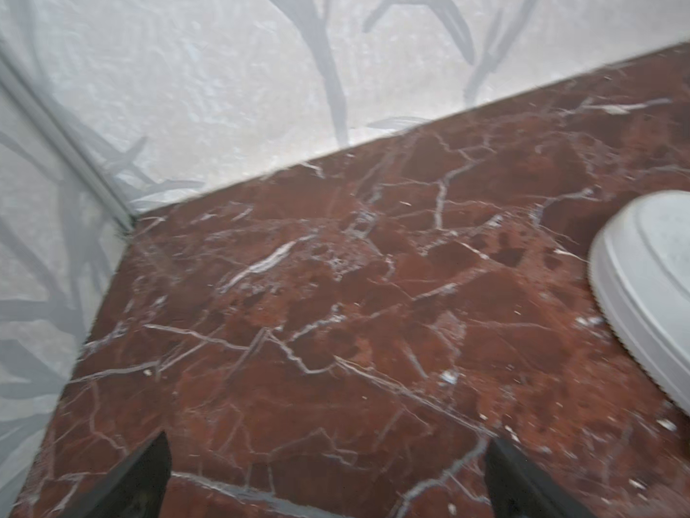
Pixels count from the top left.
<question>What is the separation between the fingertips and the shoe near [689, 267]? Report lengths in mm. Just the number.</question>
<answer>257</answer>
